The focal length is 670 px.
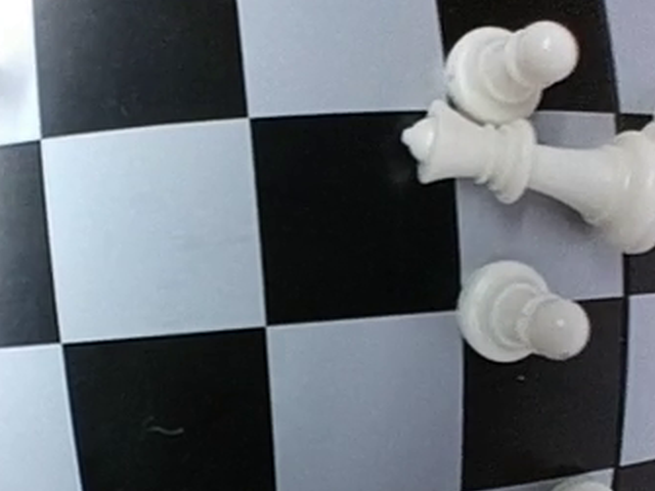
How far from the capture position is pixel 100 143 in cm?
9.5

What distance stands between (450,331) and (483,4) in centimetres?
5.4

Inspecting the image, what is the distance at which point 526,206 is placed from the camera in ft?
0.354

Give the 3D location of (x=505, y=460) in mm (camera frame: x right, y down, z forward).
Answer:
(32, 36, 109)

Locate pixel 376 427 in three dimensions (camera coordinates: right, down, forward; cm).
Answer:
(0.8, 2.9, 10.5)

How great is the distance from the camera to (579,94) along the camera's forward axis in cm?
10.9

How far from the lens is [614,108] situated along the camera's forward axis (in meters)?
0.110

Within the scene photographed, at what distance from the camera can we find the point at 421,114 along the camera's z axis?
10.4 cm

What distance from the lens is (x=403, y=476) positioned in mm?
106

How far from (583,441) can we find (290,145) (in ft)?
0.237

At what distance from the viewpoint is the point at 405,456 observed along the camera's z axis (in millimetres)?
106

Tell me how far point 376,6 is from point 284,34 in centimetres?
1.5

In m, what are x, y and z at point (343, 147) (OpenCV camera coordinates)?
(0.003, -0.015, 0.102)

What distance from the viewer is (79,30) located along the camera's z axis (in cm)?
9.4

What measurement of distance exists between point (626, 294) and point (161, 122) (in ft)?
0.273

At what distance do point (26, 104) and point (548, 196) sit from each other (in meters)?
0.084

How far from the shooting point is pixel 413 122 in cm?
10.4

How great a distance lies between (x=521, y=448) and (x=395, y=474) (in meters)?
0.023
